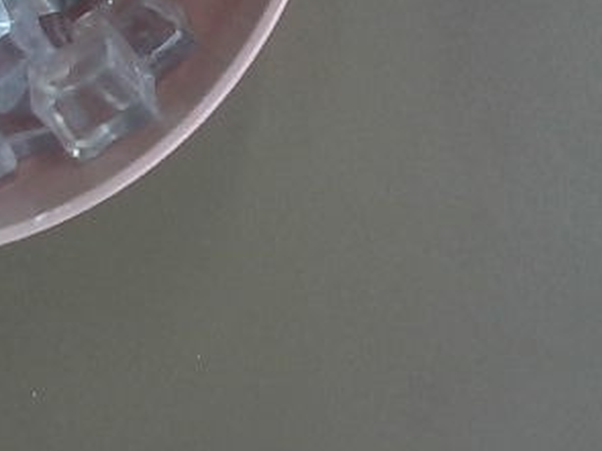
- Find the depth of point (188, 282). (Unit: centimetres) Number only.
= 30.9
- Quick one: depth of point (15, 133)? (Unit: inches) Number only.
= 8.7
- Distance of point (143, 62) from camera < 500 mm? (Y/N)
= Y.
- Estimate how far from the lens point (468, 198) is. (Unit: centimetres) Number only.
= 31.8
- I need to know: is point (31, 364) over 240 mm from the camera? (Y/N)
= Y.
